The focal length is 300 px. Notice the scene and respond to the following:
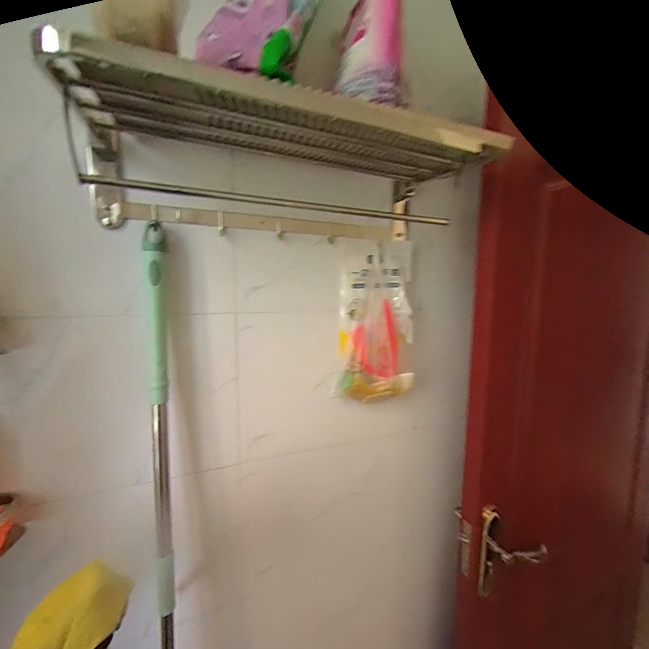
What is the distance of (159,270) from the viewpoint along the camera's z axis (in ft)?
1.565

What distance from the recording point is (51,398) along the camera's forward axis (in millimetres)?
491

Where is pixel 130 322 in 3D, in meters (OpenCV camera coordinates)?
(-0.324, -0.003, 0.506)

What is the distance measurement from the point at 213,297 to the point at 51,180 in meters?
0.285

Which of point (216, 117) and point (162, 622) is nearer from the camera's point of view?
point (216, 117)

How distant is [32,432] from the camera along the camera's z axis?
0.482 meters

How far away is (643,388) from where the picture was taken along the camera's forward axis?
87.9 centimetres

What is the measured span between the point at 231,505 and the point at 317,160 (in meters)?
0.680

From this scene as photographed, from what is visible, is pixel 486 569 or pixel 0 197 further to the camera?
pixel 486 569

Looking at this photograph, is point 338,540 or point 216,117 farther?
point 338,540

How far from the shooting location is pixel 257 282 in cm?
57.3

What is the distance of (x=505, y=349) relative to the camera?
653 millimetres

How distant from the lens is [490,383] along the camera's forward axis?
65.8 cm

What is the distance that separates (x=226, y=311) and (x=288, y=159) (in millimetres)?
295

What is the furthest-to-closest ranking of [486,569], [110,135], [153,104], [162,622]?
[486,569] → [162,622] → [110,135] → [153,104]

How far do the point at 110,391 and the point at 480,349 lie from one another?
0.718 metres

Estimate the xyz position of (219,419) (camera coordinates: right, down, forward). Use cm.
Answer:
(-20.1, 18.2, 58.2)

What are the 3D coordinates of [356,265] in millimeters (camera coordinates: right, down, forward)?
(66, -123, 634)

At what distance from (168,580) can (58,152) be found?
68.6cm

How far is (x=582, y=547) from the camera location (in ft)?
2.933

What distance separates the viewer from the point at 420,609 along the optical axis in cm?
83.8

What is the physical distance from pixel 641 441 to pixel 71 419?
1.395 meters

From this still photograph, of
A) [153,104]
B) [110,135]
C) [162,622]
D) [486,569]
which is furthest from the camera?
[486,569]
